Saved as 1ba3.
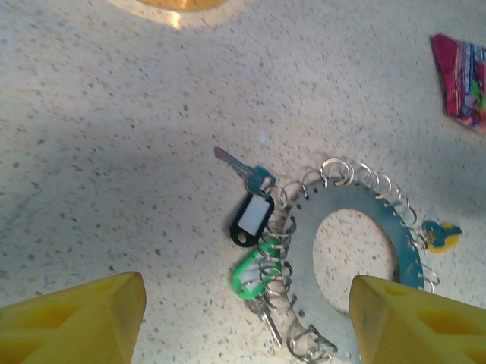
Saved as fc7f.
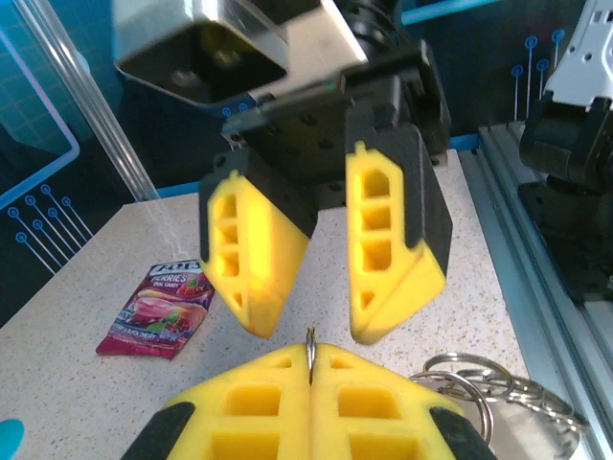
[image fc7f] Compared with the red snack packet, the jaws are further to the right in the image.
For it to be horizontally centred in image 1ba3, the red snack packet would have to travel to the left.
